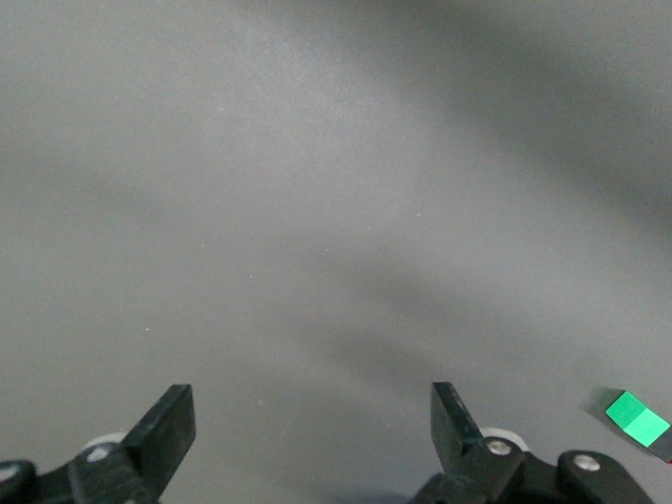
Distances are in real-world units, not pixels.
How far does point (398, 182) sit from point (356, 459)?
1.112ft

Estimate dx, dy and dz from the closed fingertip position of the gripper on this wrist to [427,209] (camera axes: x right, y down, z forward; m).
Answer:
(0.105, -0.112, 0.269)

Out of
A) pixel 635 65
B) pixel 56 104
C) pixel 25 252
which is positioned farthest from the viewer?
pixel 25 252

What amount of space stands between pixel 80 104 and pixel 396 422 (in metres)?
0.50

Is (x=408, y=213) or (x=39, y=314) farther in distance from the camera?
(x=39, y=314)

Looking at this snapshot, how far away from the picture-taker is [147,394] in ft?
1.62

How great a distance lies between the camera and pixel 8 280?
471mm

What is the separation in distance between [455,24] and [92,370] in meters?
0.56

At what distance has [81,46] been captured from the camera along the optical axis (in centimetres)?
41.3

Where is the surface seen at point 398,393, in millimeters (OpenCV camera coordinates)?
(70, 161, 479)

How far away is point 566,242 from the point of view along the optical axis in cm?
43.6

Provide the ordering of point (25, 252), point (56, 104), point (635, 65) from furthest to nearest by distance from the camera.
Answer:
point (25, 252), point (56, 104), point (635, 65)

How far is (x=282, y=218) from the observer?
44.2 cm

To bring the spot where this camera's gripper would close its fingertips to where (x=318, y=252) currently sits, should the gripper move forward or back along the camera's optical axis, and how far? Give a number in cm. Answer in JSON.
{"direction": "forward", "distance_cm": 28.4}

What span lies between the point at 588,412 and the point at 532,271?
0.19m

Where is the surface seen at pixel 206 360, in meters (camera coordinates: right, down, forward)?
(-0.158, 0.123, 0.481)

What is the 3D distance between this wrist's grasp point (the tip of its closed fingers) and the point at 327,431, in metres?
0.36

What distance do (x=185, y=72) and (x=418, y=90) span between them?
238 mm

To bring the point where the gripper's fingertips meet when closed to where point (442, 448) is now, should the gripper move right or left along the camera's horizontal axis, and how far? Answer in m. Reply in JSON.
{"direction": "right", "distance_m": 0.044}

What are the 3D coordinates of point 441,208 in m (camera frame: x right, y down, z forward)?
(0.109, -0.051, 0.433)

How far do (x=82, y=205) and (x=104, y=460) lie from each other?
1.398 feet

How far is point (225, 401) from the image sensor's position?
491mm

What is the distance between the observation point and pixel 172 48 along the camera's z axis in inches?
16.12

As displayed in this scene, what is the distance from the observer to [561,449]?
485 millimetres

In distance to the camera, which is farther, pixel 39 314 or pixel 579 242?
pixel 39 314

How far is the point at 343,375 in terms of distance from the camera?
0.48 m

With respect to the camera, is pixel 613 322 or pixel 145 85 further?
pixel 613 322
